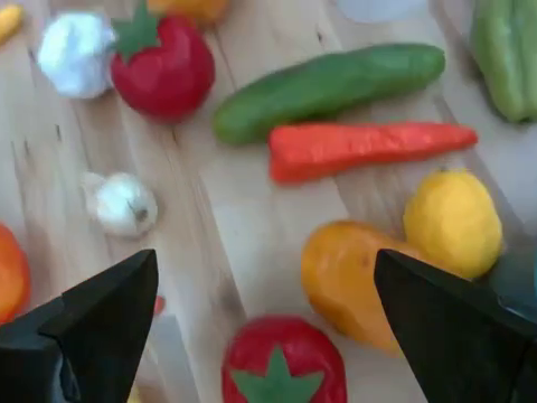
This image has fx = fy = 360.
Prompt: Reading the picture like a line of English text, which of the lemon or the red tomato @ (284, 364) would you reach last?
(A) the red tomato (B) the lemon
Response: (B) the lemon

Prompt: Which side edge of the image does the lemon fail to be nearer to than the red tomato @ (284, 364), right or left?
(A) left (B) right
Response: (A) left

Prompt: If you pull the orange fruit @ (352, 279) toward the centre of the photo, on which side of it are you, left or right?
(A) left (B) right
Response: (A) left

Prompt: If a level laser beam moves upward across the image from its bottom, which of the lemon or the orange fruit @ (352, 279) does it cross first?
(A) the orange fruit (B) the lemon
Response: (A) the orange fruit

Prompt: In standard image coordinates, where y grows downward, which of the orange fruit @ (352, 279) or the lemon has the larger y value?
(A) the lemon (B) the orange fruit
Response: (B) the orange fruit

